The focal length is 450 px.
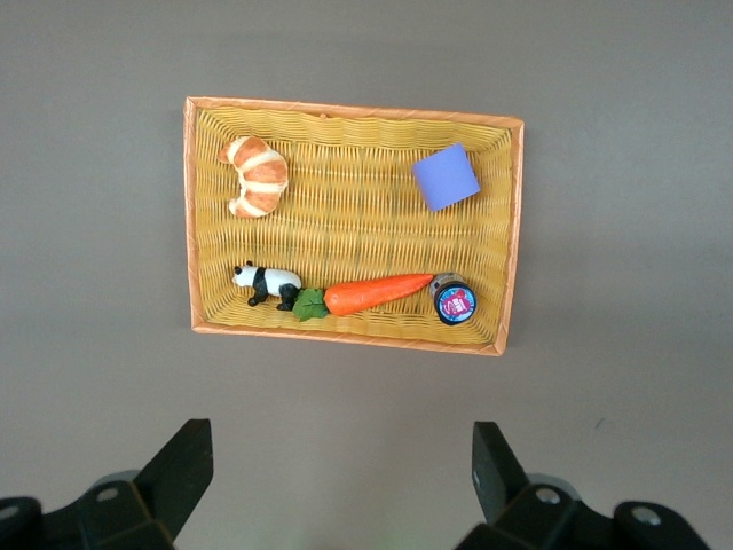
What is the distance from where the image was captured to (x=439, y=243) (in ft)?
1.927

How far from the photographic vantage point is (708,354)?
60.8 cm

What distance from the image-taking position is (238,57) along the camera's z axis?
56.5 centimetres

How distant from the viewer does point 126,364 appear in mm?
636

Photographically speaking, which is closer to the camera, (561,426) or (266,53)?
(266,53)

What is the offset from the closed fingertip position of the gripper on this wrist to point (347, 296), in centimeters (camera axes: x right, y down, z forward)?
(-1.9, -4.1, 41.0)

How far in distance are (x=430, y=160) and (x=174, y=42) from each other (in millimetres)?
365

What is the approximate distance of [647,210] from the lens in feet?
1.900

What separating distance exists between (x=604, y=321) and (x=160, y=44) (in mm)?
692

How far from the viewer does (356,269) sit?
1.962ft

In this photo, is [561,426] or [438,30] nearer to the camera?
[438,30]

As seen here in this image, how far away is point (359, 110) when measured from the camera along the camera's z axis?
0.508m

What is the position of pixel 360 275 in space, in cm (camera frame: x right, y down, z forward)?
(-1.3, -0.6, 59.9)

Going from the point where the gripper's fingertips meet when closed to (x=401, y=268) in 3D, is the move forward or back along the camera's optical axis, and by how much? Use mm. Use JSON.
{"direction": "forward", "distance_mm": 431}

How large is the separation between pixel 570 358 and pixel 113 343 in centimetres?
64.6

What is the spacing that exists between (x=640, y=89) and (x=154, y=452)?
835 millimetres

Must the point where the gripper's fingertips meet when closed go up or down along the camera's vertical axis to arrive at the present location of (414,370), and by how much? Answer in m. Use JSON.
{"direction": "down", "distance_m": 0.065}

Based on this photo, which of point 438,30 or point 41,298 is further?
point 41,298

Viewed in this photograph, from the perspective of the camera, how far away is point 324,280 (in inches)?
23.71

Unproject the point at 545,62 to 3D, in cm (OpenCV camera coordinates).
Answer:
(22.1, -27.4, 55.5)

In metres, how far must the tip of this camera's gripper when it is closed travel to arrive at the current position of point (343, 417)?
0.494

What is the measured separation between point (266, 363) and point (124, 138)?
359 mm

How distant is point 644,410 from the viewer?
0.624 meters

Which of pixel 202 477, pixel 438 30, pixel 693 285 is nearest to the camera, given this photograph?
pixel 202 477

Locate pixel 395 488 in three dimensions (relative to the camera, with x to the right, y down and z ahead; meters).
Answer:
(0.038, 0.309, 0.654)

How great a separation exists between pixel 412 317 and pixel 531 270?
0.566 ft

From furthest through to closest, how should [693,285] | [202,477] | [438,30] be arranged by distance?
[693,285]
[438,30]
[202,477]
